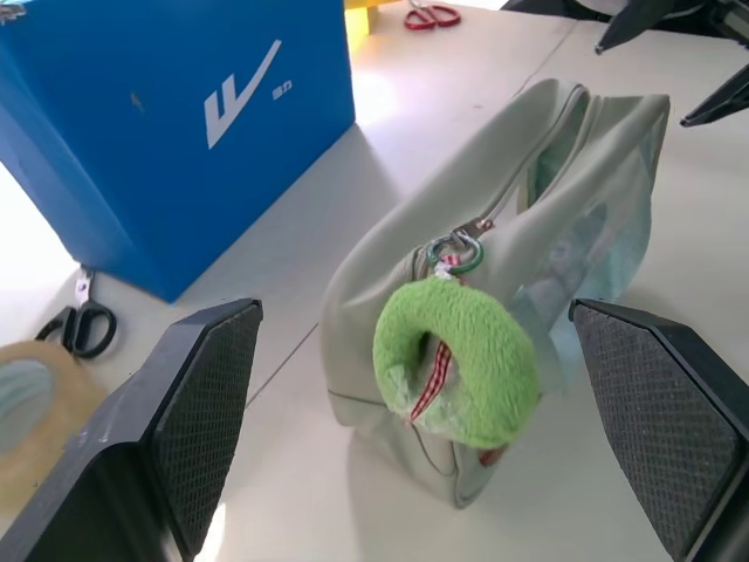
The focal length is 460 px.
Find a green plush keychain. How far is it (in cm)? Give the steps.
Position in the image: (476, 403)
Opposite edges: (412, 282), (496, 446)
Size in pixels = sqrt((496 - 412)^2 + (446 - 282)^2) = 184 px
Actual size: about 6.3 cm
Distance from the camera = focal length * actual size / size in pixels = 460 * 6.3 / 184 = 15.8 cm
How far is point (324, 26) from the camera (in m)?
0.441
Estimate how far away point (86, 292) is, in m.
0.409
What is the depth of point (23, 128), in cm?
28.2
